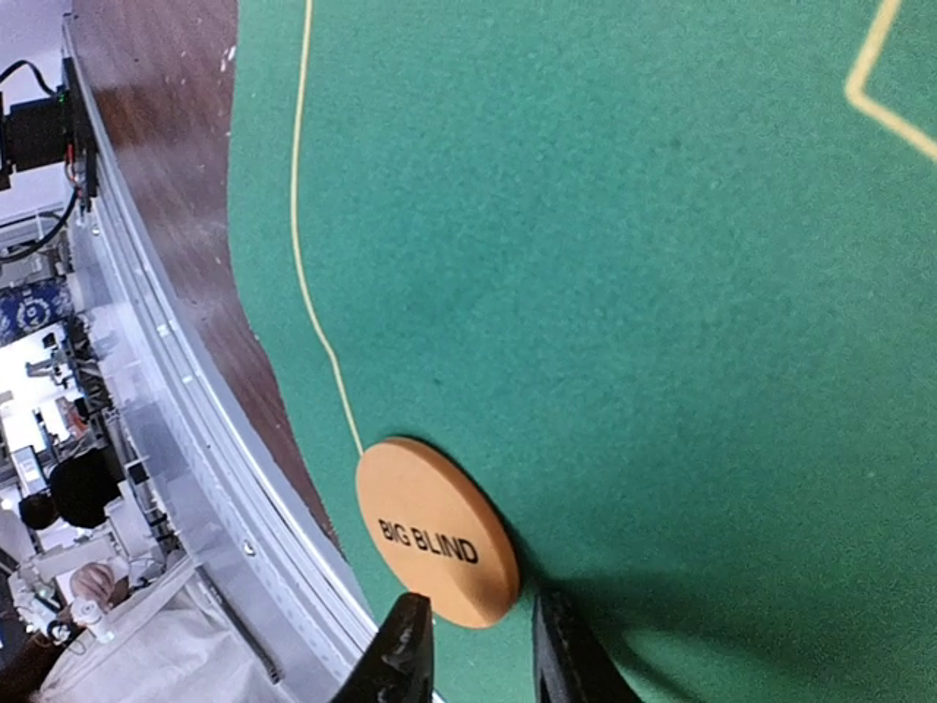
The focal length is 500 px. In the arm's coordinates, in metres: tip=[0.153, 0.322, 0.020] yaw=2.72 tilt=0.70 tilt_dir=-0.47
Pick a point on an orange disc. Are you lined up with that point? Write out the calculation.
Orange disc: pixel (437, 530)
Spot straight below the gripper: (493, 605)
Error right in the picture ≈ -0.016 m
Error up in the picture ≈ 0.013 m
Picture right, in the arm's axes = (cos(yaw), sin(yaw)) = (cos(2.72), sin(2.72)) = (-0.912, 0.409)
Picture up, in the arm's axes = (-sin(yaw), cos(yaw)) = (-0.409, -0.912)
Move = error right × picture right + error up × picture up = -0.016 × (-0.912, 0.409) + 0.013 × (-0.409, -0.912) = (0.009, -0.018) m
New position = tip + move = (0.153, 0.322) + (0.009, -0.018) = (0.162, 0.304) m
Length of the move = √(0.009² + (-0.018)²) = 0.02012 m
Lined up (within 0.02 m)? 0.02012 ≥ 0.02, so no
